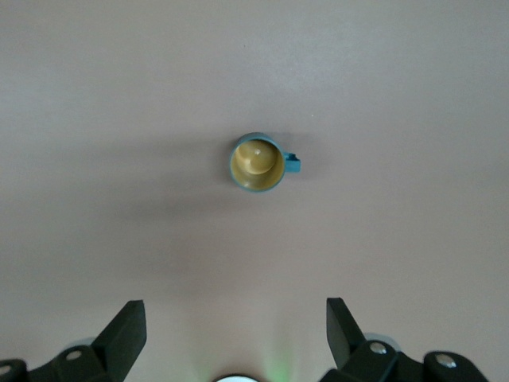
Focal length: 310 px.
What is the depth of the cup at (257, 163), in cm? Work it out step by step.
Real size ~ 9.7 cm
Edge pixels: (235, 147), (281, 180)
Apparent size = sqrt((281 - 235)**2 + (180 - 147)**2) = 57 px
Distance from the camera = focal length * real size / apparent size = 310 * 9.7 / 57 = 52.8 cm
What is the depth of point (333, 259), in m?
0.591
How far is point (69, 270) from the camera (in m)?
0.604
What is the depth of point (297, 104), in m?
0.507
